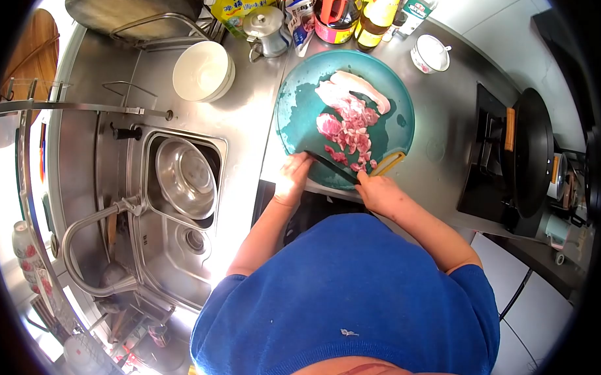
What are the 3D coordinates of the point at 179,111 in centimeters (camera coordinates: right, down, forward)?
(-35.2, -21.9, 47.7)

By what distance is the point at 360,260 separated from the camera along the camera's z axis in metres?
0.247

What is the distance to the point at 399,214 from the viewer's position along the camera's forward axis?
0.340 meters

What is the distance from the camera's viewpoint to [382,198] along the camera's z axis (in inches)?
14.08

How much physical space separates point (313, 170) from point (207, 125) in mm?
311

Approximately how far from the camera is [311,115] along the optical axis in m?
0.457

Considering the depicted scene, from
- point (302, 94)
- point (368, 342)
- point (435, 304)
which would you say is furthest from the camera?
point (302, 94)

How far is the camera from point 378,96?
42.0 centimetres

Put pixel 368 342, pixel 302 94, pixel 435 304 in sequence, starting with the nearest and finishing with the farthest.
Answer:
pixel 368 342
pixel 435 304
pixel 302 94

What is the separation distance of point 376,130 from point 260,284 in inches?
16.54

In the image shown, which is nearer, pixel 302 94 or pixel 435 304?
pixel 435 304

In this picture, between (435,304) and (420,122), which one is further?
(420,122)

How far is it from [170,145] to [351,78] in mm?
576

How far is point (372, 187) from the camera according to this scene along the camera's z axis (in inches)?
14.64

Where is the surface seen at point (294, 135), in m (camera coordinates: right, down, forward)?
(-0.014, -0.126, 0.475)

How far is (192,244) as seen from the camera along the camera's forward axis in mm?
855

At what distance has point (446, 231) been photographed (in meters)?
0.304

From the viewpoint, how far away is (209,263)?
0.828 m

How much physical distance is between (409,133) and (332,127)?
215mm

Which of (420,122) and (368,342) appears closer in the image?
(368,342)

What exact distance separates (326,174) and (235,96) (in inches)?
12.19

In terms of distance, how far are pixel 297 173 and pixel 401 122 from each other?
11.79 inches

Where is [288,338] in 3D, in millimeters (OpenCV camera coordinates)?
(-11, 158, 167)
